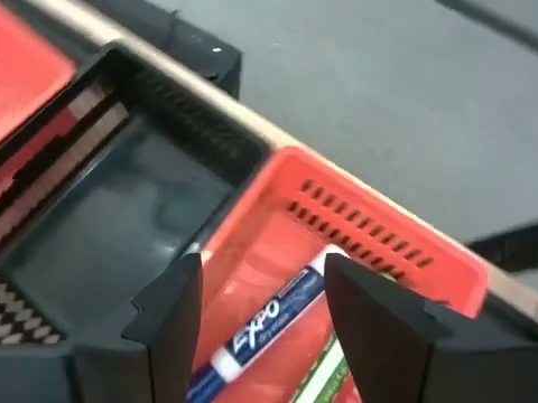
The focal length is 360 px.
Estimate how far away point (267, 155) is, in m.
0.182
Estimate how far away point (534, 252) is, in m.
0.234
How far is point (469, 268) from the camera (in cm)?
16.5
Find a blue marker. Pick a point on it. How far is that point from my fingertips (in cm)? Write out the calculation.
Where the fingertips would meet: pixel (263, 264), depth ≈ 10.9 cm
Blue marker: pixel (286, 307), depth ≈ 19.4 cm
Forward = object depth - fingertip depth = 19.4 - 10.9 = 8.5 cm
Right of the fingertips ≈ 2.0 cm
Down from the fingertips ≈ 3.7 cm
Distance = √(forward² + right² + down²) = √(8.5² + 2.0² + 3.7²) = 9.5 cm
